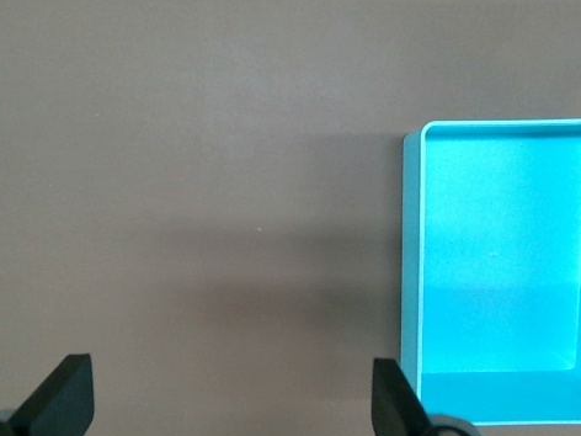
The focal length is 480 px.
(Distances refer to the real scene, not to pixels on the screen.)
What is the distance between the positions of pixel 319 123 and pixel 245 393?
1.152 ft

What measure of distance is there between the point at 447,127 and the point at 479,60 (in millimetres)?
130

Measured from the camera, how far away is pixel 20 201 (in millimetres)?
570

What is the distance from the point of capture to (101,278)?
0.59 meters

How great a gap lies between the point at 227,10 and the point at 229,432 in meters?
0.53

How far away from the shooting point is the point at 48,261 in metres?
0.58

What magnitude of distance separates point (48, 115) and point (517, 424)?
24.90 inches

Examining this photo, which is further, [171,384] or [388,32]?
[171,384]

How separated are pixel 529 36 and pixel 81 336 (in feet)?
2.16

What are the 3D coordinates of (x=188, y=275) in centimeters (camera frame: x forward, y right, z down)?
(58.9, -12.6, 7.1)

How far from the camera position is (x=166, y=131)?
22.20 inches

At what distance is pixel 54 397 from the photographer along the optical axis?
0.12 metres

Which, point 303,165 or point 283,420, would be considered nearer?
point 303,165

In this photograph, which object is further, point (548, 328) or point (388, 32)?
point (548, 328)

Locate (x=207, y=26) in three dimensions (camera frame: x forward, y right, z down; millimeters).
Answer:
(548, -98, -226)

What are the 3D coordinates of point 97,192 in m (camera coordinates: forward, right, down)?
(0.572, -0.236, -0.031)

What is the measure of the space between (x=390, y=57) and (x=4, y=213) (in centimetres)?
50.8

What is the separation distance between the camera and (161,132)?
1.850 feet

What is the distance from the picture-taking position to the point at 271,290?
1.954 feet

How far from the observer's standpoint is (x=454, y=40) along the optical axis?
22.05 inches

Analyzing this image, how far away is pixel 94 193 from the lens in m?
0.57
